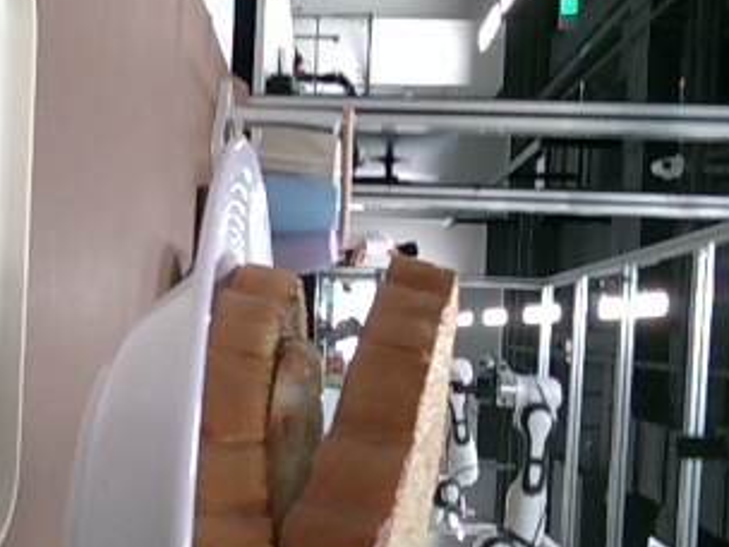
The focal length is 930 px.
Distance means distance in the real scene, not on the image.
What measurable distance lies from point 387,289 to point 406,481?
0.054m

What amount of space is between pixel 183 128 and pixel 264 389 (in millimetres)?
778

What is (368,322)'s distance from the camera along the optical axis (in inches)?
8.37

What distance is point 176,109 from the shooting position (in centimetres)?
88.2

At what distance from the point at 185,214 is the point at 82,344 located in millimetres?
421

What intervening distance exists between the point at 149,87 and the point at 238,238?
0.562 metres

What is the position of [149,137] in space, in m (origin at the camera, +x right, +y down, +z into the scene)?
(-0.179, -0.111, 0.764)

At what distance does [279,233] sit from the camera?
1235 mm

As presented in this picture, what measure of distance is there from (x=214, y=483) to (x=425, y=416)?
5.5 cm

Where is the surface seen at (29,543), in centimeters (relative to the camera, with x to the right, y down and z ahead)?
(-17.8, 14.3, 46.6)

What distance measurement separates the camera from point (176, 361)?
17.6cm

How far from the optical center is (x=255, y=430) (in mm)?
185

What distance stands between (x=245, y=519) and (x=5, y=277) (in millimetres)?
273

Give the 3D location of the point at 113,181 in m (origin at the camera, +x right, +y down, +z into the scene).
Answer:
(-0.175, -0.064, 0.639)

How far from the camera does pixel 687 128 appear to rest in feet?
4.633

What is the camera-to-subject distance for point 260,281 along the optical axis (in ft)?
0.724

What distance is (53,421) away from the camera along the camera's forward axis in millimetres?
510

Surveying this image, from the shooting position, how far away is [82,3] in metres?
0.549
